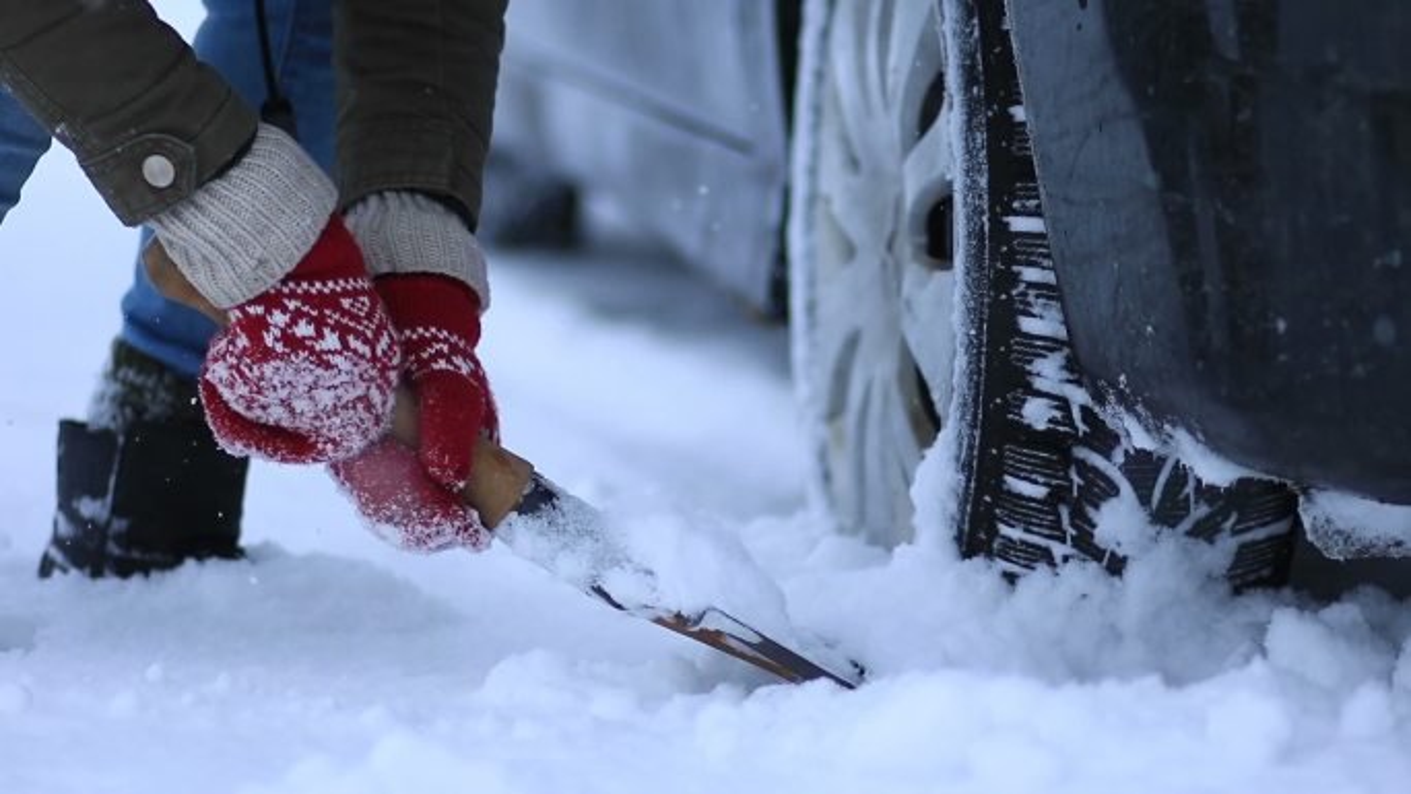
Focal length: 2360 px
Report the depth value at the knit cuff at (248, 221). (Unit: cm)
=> ~122.0 cm
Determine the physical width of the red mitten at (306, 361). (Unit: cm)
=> ~11.7 cm
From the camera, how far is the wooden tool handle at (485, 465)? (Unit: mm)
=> ~1291 mm
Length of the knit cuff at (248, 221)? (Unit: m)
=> ~0.089 m
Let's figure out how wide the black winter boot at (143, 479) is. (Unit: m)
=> ~0.122 m
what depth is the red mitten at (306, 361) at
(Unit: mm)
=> ~1216 mm
